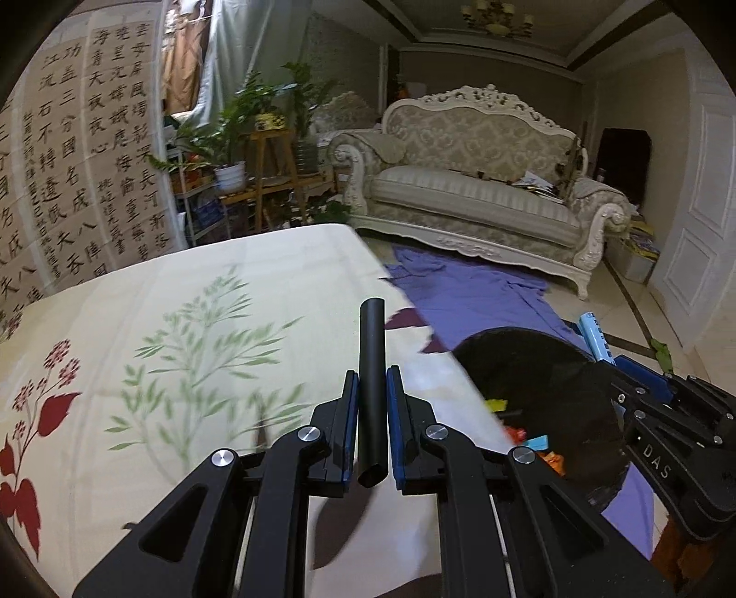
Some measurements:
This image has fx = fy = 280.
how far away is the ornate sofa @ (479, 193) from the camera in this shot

The z-distance from the camera to the ornate sofa @ (479, 193) is 1.370 metres.

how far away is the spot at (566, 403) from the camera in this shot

The z-distance from the camera to the spot at (566, 403) is 0.326 metres.

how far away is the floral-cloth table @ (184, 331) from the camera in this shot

The z-distance from the camera to the floral-cloth table @ (184, 331) is 0.234 metres.

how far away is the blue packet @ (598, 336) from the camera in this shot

The z-distance from the camera to the blue packet @ (598, 336) is 0.148 metres.

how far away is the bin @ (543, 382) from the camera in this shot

The z-distance from the camera to the bin @ (543, 382) is 0.360 metres.

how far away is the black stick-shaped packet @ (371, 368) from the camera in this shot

The z-distance from the camera to the black stick-shaped packet @ (371, 368) is 0.119 metres.

